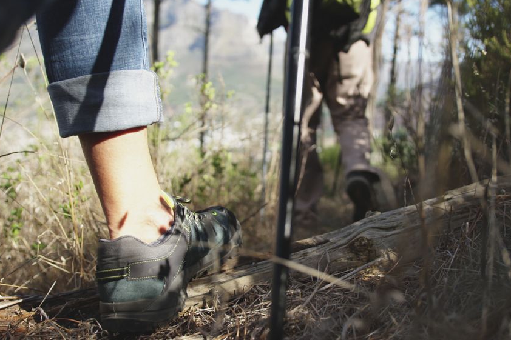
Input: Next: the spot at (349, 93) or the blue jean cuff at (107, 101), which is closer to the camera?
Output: The blue jean cuff at (107, 101), it seems.
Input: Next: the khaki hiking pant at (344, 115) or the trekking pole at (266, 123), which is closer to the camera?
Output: The khaki hiking pant, it seems.
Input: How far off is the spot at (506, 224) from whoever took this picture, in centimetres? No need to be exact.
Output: Approximately 81 centimetres.
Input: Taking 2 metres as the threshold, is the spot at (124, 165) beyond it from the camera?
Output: nope
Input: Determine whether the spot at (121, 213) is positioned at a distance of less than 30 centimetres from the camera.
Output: nope
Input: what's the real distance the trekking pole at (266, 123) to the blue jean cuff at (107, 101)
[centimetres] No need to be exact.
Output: 126 centimetres
